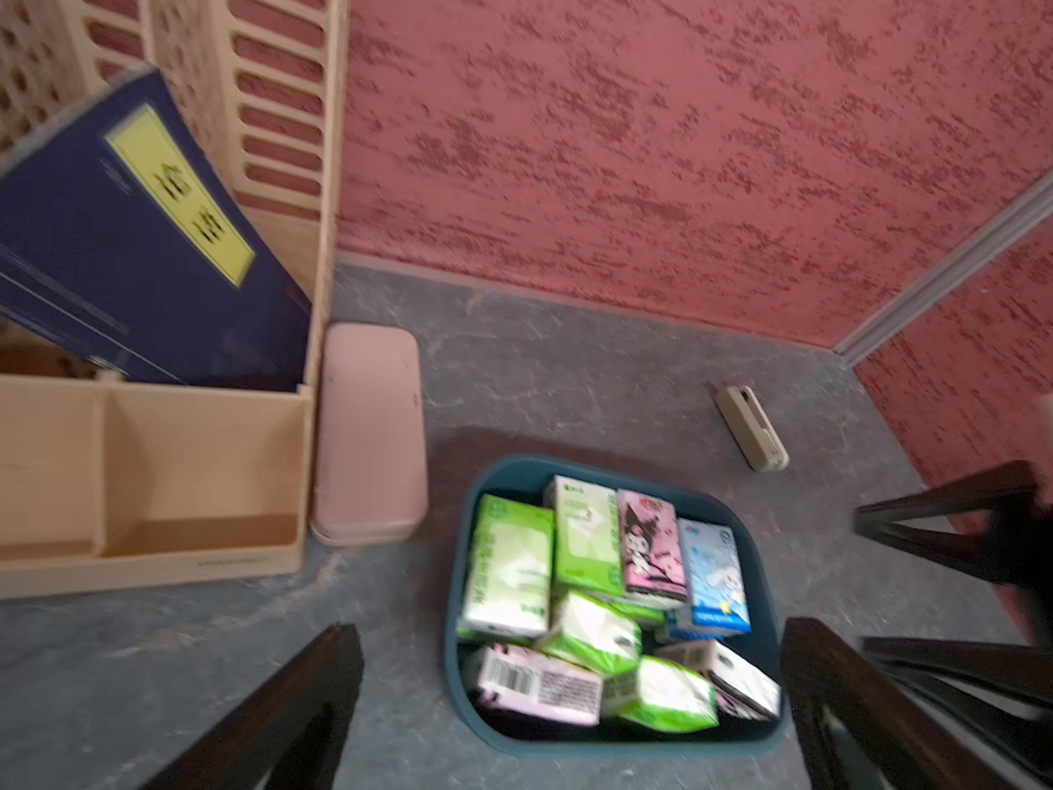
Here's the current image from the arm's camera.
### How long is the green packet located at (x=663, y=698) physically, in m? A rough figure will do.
About 0.07 m.

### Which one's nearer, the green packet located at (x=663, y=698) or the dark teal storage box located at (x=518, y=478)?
The green packet.

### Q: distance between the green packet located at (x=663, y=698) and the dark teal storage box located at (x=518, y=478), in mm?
About 156 mm.

